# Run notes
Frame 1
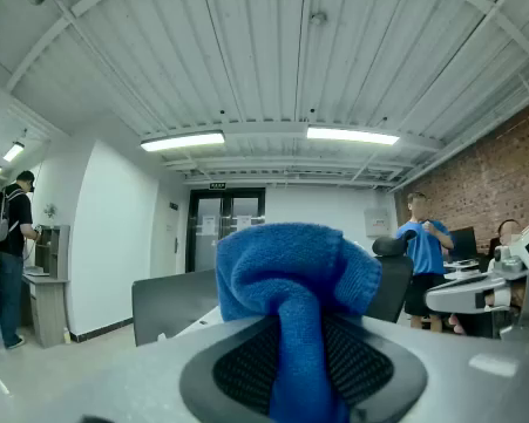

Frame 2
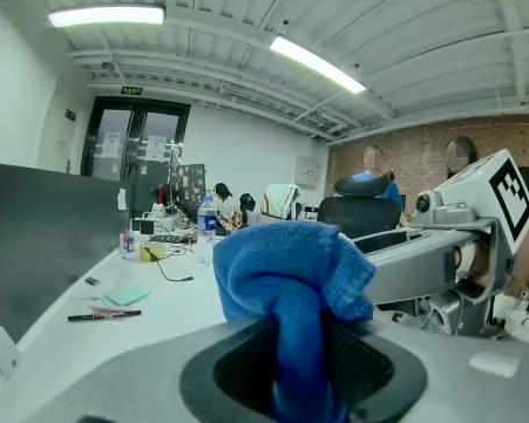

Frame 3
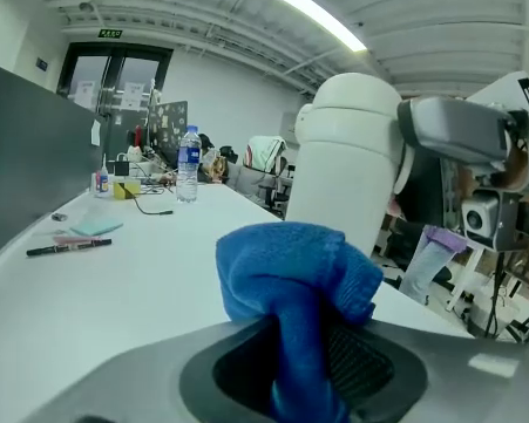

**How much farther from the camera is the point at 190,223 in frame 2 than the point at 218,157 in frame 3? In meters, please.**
0.21 m

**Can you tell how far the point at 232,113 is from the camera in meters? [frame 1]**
roughly 2.36 m

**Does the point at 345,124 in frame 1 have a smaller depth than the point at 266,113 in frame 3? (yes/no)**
yes

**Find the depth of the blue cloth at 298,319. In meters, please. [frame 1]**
roughly 0.08 m

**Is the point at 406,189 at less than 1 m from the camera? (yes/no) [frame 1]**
no

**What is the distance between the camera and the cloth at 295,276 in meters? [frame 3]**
roughly 0.08 m

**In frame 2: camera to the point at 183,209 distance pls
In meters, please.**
roughly 1.20 m

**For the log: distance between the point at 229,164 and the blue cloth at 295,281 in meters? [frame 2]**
roughly 3.65 m

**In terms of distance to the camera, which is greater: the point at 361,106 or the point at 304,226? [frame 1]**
the point at 361,106

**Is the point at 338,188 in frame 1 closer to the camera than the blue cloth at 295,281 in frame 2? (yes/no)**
no

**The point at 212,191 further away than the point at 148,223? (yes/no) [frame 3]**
yes

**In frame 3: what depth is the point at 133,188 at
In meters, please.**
roughly 0.51 m

